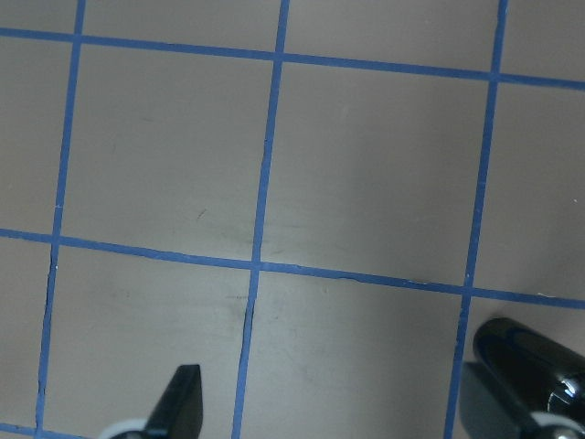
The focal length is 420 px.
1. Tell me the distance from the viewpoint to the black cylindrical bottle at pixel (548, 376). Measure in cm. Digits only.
33.2
